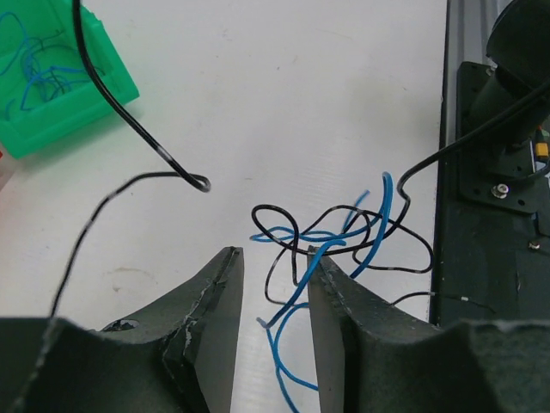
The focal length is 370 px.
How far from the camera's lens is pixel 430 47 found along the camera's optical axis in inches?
17.80

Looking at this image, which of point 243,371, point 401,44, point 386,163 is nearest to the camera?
point 243,371

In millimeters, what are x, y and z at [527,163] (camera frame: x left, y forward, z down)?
(-241, 355, -41)

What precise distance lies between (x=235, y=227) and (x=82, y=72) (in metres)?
0.239

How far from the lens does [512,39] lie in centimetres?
27.9

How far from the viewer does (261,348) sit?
0.265 metres

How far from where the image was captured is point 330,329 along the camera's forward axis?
3.25 inches

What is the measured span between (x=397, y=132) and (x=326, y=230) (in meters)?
0.138

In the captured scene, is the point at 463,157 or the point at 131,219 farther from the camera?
the point at 463,157

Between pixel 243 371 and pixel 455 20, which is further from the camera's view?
pixel 455 20

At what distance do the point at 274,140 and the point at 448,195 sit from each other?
17.0 cm

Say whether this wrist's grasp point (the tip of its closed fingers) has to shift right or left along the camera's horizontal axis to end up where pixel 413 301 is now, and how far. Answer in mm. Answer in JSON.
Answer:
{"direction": "right", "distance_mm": 110}

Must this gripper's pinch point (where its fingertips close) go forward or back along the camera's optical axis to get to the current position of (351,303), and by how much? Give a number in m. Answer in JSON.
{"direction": "back", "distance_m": 0.063}

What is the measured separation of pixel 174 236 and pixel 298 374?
144 mm

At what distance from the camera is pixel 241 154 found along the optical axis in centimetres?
35.4

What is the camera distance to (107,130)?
361 millimetres

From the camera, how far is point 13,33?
386mm

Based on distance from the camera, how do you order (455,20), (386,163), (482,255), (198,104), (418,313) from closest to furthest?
(418,313)
(482,255)
(386,163)
(198,104)
(455,20)

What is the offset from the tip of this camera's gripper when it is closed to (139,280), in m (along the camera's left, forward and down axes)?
(0.102, 0.137, 0.037)

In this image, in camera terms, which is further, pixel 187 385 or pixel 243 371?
pixel 243 371

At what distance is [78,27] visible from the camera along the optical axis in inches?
12.94

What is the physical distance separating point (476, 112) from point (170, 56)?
329 millimetres

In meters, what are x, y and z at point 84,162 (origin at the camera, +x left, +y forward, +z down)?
(0.176, 0.340, -0.040)

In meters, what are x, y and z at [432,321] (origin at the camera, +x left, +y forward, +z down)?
(-0.120, 0.283, 0.088)

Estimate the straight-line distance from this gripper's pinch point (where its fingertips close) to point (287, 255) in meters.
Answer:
0.155

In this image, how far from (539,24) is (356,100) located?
0.172 metres

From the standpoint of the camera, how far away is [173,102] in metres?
0.383
